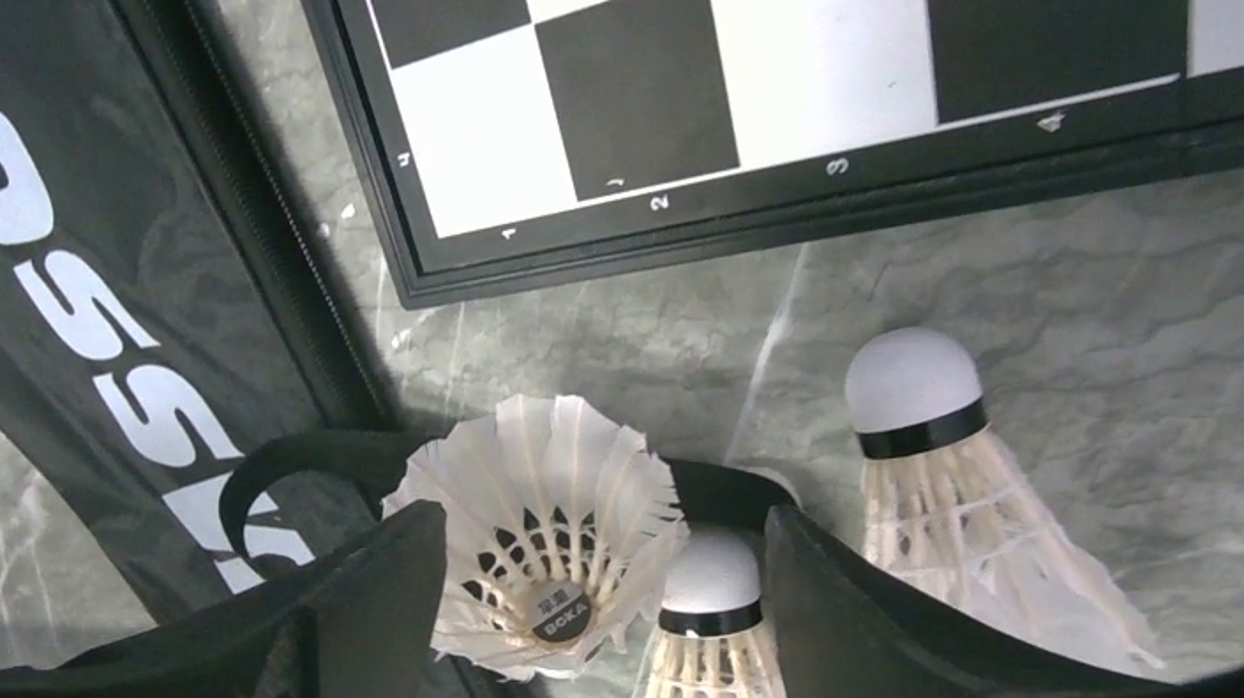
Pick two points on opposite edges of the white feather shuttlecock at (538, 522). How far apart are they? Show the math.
Real span ≈ 6.2 cm
Endpoints: (498, 408), (587, 660)
Span in pixels = √((587 - 498)² + (660 - 408)²) = 267 px
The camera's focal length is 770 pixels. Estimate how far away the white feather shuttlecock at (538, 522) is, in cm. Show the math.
Distance from the camera = focal length · real span / span in pixels = 770 · 6.2 / 267 = 17.9 cm
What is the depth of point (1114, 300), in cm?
15.3
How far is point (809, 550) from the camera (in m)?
0.114
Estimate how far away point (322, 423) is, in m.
0.223
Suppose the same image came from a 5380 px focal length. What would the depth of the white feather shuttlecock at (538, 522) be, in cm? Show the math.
Distance from the camera = focal length · real span / span in pixels = 5380 · 6.2 / 267 = 124.9 cm
